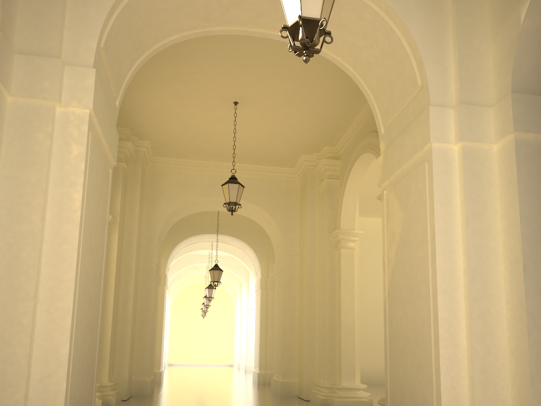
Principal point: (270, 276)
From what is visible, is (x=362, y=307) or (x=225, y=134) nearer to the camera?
(x=225, y=134)

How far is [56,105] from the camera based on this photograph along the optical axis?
14.5ft

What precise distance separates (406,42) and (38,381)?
211 inches

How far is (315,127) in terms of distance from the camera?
1113cm

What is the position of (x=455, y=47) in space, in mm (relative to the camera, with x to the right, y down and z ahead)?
(2108, -2605, 5266)

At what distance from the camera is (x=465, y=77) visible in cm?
518

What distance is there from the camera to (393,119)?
6.16 metres

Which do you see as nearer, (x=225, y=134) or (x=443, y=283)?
(x=443, y=283)

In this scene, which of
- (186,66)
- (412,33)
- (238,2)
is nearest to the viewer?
(412,33)

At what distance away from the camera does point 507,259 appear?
484 centimetres

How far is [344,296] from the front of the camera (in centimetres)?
1135

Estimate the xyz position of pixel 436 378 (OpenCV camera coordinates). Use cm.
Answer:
(172, 106, 479)

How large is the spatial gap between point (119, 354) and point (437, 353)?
8.59 metres

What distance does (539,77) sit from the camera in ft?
16.3

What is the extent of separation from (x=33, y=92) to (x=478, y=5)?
496cm

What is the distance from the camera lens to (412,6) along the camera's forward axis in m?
5.33

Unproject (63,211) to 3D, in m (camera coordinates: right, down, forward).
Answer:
(-1.94, -0.61, 4.34)

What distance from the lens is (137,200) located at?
39.3 ft

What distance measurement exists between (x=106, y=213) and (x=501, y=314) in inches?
181

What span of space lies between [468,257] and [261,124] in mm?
7444

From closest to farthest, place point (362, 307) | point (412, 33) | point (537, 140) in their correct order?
point (537, 140) → point (412, 33) → point (362, 307)

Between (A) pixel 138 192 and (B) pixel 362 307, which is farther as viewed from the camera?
(B) pixel 362 307

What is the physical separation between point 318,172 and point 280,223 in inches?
74.5
